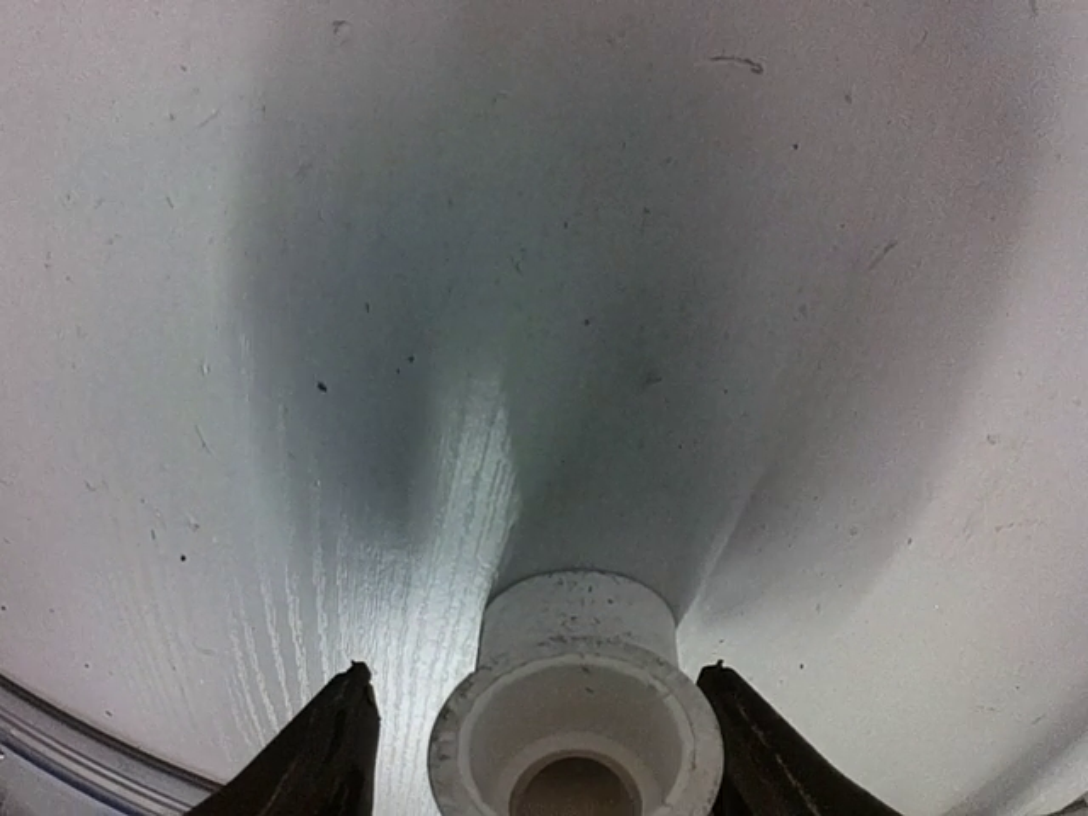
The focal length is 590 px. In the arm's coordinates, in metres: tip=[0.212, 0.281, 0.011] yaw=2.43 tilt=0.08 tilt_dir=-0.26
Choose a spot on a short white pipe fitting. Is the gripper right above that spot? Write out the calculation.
Short white pipe fitting: pixel (575, 718)
Where the gripper would land: (549, 632)
Offset right in the image ≈ 0.004 m
Offset up in the image ≈ 0.020 m, after correcting for the viewing angle (in raw pixels, the point is below the landing spot)
Image right, in the arm's axes = (cos(yaw), sin(yaw)) = (cos(2.43), sin(2.43)) = (-0.757, 0.653)
Image up, in the arm's axes = (-sin(yaw), cos(yaw)) = (-0.653, -0.757)
Move = offset right * image right + offset up * image up = 0.004 * (-0.757, 0.653) + 0.020 * (-0.653, -0.757) = (-0.016, -0.013) m
Target = tip + move = (0.212, 0.281) + (-0.016, -0.013) = (0.196, 0.268) m
Distance to move = sqrt((-0.016)^2 + (-0.013)^2) = 0.021 m
Lined up (within 0.02 m)? 0.021 >= 0.02, so no
